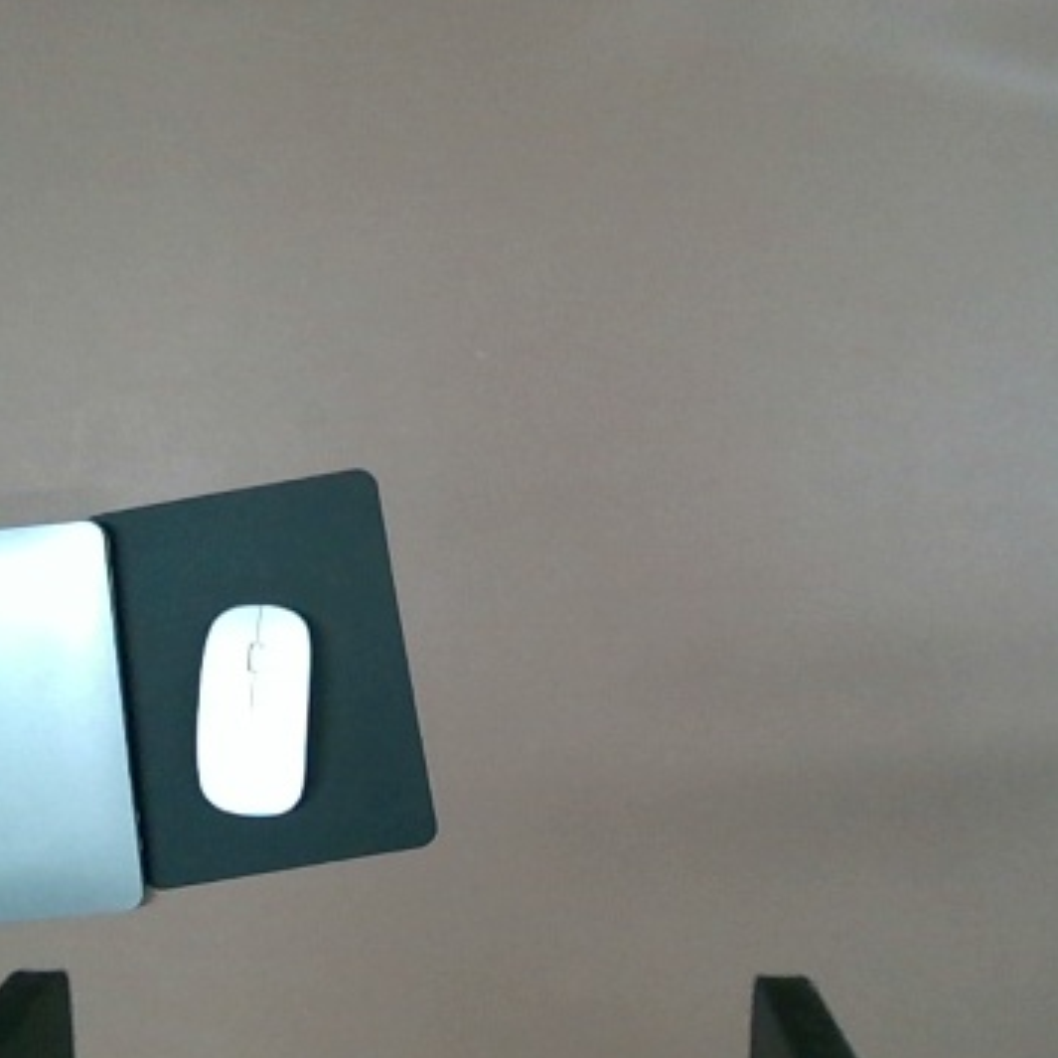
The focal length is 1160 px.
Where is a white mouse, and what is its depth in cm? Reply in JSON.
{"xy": [251, 707], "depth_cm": 61.4}
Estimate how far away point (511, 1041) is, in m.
0.636
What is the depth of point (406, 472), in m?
0.629
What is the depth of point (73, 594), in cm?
62.0
